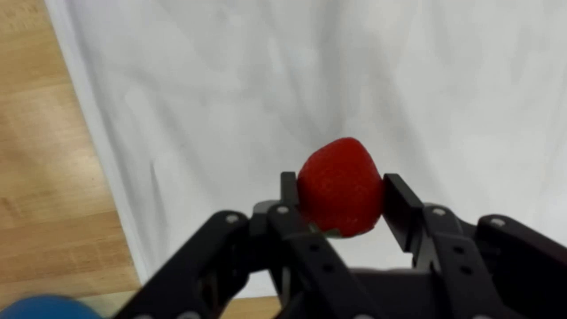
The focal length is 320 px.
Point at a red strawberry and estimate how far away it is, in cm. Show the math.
Location: (341, 185)
Opposite edges: (311, 155), (359, 235)
Span in the image = √((359 − 311)² + (235 − 155)²) = 93 px
Actual span ≈ 4.6 cm
Distance from the camera = focal length × actual span / span in the image = 320 × 4.6 / 93 = 15.8 cm
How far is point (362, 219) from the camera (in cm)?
15.5
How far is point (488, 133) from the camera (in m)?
0.211
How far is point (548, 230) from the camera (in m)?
0.241
